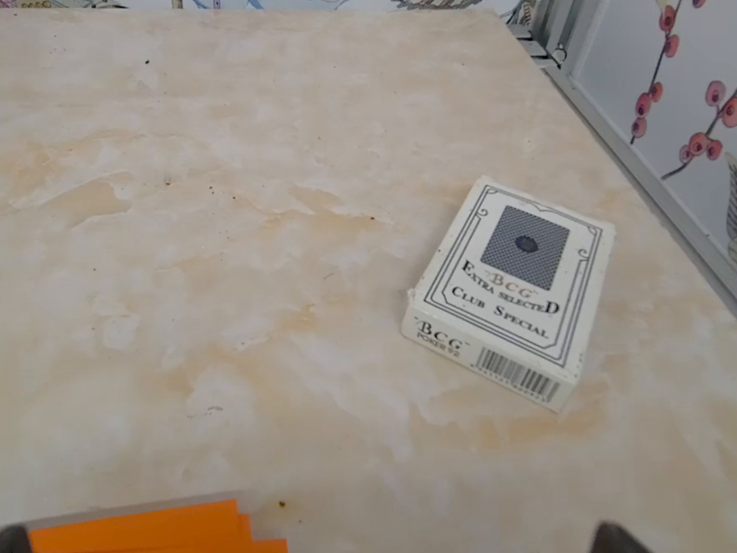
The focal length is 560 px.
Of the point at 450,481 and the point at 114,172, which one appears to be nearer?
the point at 450,481

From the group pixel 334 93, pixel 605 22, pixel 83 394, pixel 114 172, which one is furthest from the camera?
pixel 605 22

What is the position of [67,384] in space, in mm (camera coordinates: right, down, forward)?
(-111, 37, 196)

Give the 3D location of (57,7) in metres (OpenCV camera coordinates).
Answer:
(-0.240, -0.194, 0.398)

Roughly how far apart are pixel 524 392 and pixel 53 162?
0.25 metres

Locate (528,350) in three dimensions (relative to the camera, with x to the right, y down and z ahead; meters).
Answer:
(0.059, 0.025, 0.219)

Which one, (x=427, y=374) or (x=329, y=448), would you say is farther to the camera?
(x=427, y=374)

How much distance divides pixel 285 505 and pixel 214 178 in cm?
16.8

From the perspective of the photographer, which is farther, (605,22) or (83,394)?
(605,22)

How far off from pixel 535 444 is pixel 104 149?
0.25 meters

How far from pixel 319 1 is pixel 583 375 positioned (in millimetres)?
347

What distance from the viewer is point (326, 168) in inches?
12.15

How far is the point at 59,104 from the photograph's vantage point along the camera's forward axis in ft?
1.03

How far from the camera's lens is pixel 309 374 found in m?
0.22

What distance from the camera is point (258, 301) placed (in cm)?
23.7

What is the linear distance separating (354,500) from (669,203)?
32.2 cm

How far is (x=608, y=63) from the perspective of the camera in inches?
18.59

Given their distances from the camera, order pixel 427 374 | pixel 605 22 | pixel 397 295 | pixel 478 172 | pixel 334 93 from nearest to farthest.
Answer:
pixel 427 374 → pixel 397 295 → pixel 478 172 → pixel 334 93 → pixel 605 22

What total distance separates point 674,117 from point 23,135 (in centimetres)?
42.5

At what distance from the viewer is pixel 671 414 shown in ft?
0.76

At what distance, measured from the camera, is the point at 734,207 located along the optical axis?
372mm

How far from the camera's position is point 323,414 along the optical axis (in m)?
0.21

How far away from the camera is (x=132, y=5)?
0.41m
